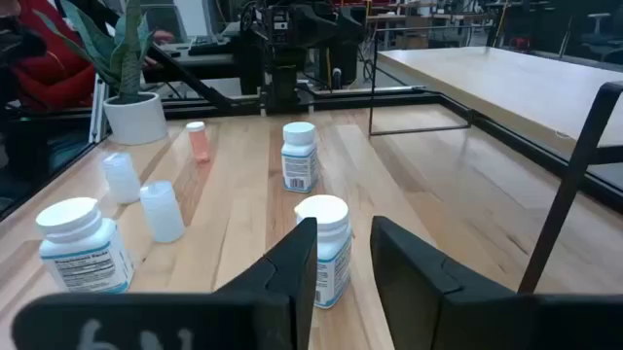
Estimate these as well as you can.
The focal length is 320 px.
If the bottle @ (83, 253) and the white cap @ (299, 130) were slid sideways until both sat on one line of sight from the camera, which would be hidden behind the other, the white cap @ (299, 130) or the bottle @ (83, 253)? the white cap
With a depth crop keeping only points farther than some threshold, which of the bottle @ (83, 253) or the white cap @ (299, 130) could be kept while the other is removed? the white cap
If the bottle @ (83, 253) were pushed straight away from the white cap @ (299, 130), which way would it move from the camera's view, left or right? left
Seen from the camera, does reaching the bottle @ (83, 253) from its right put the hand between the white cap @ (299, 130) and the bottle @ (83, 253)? yes
